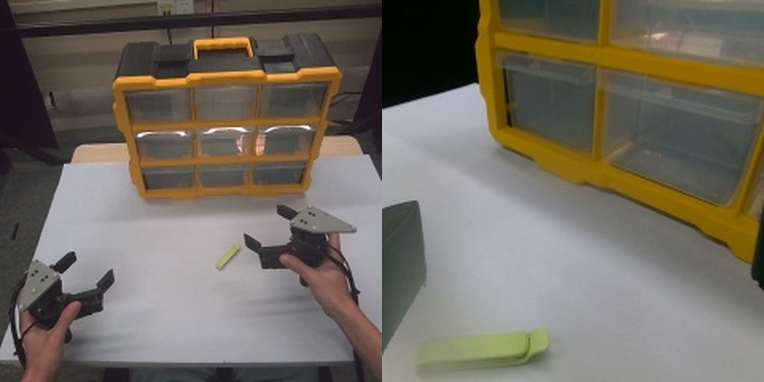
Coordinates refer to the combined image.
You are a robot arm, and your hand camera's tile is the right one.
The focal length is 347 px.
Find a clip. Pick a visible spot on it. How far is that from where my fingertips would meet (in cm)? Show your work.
Where the fingertips would meet: at (583, 216), depth ≈ 11.2 cm
Clip: at (484, 350), depth ≈ 17.0 cm
Ahead = object depth - fingertip depth = 17.0 - 11.2 = 5.8 cm
Right of the fingertips ≈ -4.4 cm
Down from the fingertips ≈ 7.1 cm
Straight-line distance = √(ahead² + right² + down²) = √(5.8² + (-4.4)² + 7.1²) = 10.2 cm
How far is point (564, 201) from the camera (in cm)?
29.3
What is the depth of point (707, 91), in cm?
21.1
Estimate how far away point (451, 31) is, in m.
0.636
